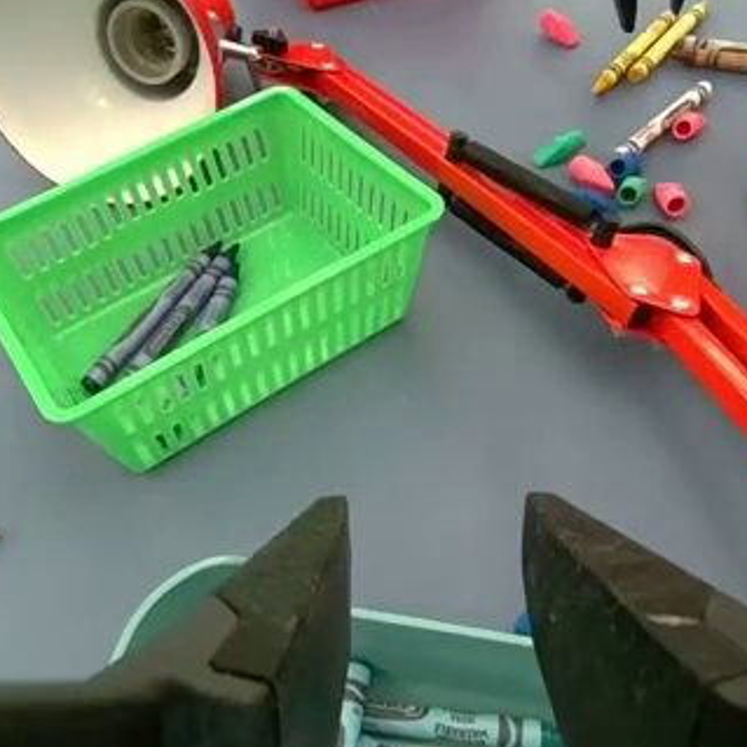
**Should the grey-blue crayon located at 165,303 go left or right if it is to be horizontally centred in this photo?
A) left B) right**
B) right

**What vertical direction in the picture is the grey-blue crayon from the green basket located at 263,179, up or down?
A) down B) up**
A) down

**Looking at the gripper camera image, is the green basket located at 263,179 wider than 30 cm?
A) Yes B) No**
B) No

